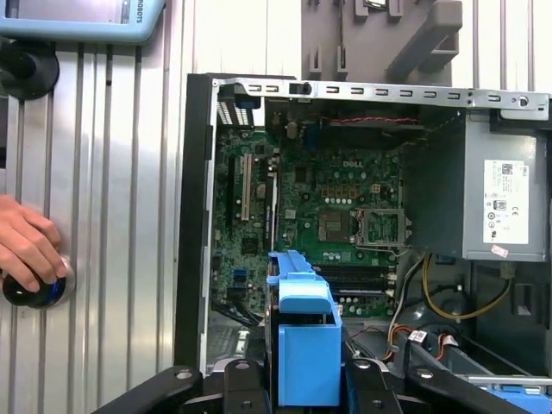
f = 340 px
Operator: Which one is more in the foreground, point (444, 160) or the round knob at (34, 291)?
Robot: point (444, 160)
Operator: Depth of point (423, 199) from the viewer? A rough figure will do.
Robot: 401 millimetres
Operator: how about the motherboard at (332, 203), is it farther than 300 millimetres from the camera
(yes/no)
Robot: yes
